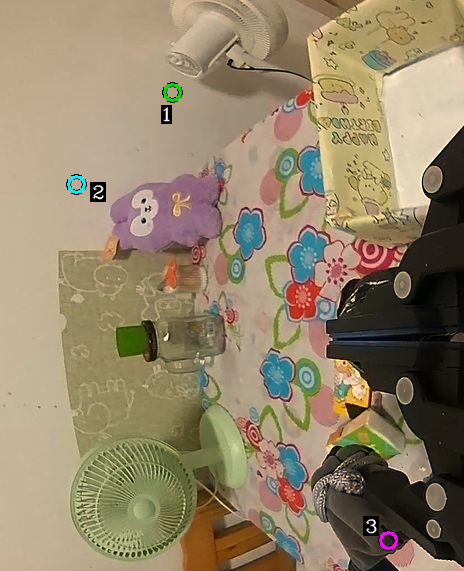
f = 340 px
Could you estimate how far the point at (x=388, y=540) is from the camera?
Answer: Approximately 3.6 inches.
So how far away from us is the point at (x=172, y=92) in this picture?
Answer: Approximately 28.7 inches.
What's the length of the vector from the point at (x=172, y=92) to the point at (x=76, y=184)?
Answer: Approximately 13.3 inches.
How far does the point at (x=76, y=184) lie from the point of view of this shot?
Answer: Approximately 24.2 inches.
